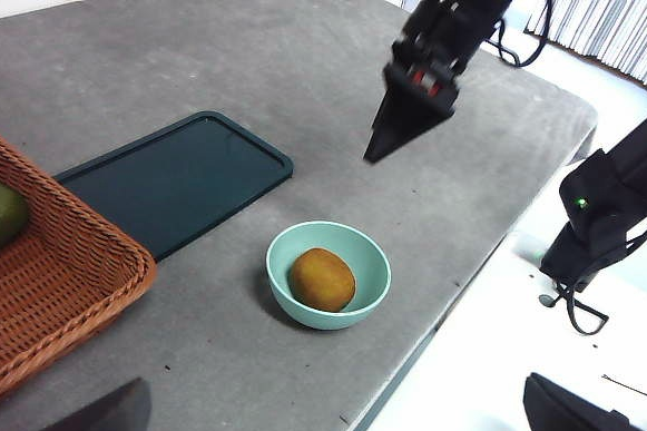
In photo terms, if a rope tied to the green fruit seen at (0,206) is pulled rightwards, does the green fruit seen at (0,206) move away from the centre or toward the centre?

Toward the centre.

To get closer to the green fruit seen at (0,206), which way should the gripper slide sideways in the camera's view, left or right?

Left.

